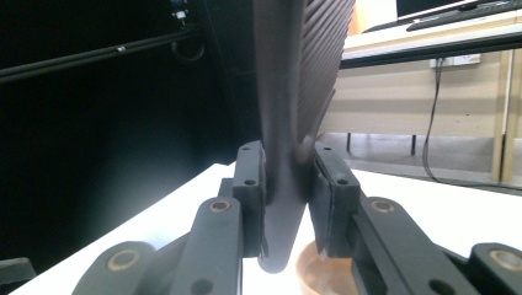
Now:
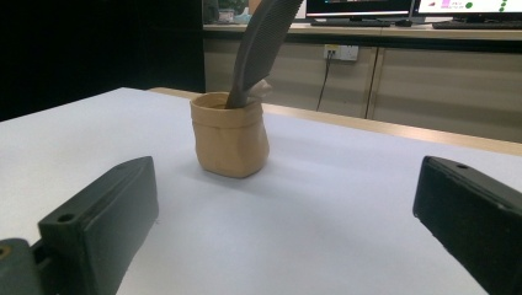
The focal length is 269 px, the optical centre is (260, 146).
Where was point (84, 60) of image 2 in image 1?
[185, 117]
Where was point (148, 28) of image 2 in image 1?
[234, 75]
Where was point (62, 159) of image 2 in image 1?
out of view
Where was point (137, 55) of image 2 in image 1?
[228, 101]
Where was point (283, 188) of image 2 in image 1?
out of view
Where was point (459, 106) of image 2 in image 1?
out of view
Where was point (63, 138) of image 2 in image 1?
hidden
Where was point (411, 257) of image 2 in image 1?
out of view
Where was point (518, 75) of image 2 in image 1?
out of view
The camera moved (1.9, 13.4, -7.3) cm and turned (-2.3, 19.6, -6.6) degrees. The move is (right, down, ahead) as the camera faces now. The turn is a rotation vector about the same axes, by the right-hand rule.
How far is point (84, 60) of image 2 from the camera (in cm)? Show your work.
Same point in image 1: (185, 117)
Lens distortion: small
Corrected for the turn = (185, 117) rotated by (2.3, -19.6, 6.6) degrees = (75, 84)
Disparity in y = 84 - 60 = 24 px
Pixels from centre = 84 - 146 = -62 px
Depth = (focal length · move down - pixels from centre · move ahead) / disparity = (269 · 13.4 - (-62) · (-7.3)) / 24 = (3604.6 - 452.6) / 24 = 3152 / 24 = 131.3 cm
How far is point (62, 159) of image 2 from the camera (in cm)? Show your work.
Same point in image 1: out of view, so can't triangulate
Estimated depth ≈ 33.5 cm
